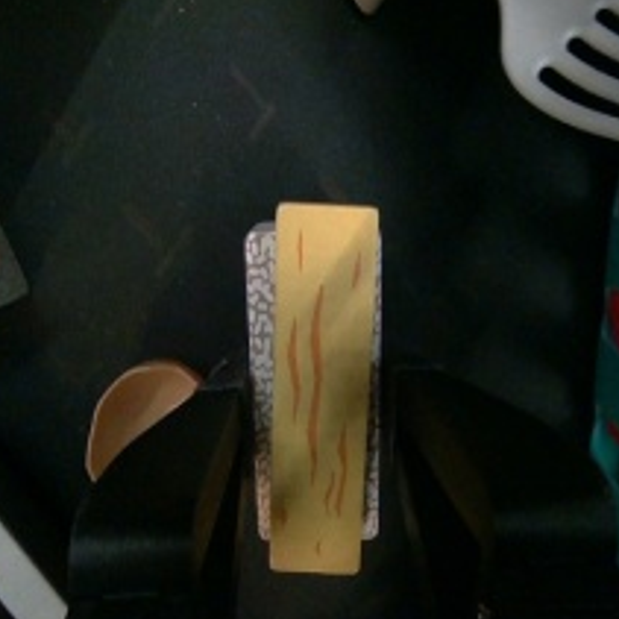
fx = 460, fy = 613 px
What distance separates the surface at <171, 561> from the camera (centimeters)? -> Approximately 6cm.
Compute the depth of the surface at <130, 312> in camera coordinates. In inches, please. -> I'd estimate 6in.
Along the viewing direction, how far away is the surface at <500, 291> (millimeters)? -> 172mm or so.
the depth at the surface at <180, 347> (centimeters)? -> 16cm, roughly.
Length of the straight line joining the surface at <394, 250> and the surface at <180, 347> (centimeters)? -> It comes to 8cm.
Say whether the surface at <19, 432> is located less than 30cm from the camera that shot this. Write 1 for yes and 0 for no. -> 1
